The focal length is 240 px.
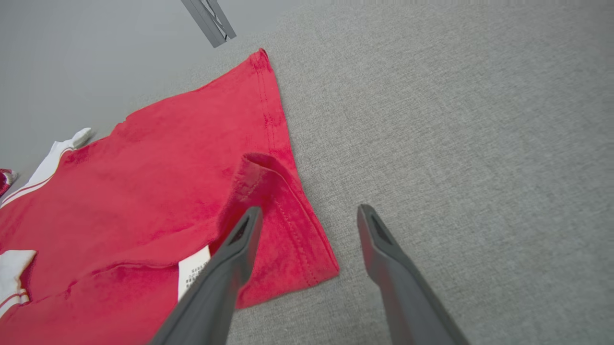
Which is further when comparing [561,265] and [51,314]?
[51,314]

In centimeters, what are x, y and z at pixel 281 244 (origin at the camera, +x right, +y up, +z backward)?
(-1.5, -3.3, -14.4)

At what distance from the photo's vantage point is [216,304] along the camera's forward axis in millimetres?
65

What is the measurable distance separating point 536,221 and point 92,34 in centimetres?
82.5

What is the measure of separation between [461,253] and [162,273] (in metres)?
0.181

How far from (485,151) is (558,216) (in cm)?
4.6

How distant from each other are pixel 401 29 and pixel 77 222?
0.349 m

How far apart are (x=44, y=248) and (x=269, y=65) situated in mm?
282

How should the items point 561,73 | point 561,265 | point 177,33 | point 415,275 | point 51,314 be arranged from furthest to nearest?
point 177,33 > point 51,314 > point 561,73 > point 561,265 > point 415,275

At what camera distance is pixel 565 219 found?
0.105 m

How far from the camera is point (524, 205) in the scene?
0.373ft

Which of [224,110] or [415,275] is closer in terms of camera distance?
[415,275]

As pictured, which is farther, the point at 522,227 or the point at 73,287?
the point at 73,287

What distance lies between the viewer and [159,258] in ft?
0.508

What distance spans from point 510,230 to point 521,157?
43mm

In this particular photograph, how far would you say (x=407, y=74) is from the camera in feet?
0.579

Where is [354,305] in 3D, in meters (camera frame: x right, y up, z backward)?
(0.024, -0.058, -0.118)

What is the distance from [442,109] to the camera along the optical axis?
15.3cm

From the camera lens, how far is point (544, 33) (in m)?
0.159

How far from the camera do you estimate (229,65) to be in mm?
270

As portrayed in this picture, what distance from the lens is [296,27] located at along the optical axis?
0.274m

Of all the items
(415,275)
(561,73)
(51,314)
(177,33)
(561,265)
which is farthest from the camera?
(177,33)

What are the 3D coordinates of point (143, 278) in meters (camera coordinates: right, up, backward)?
(-0.114, -0.062, -0.163)
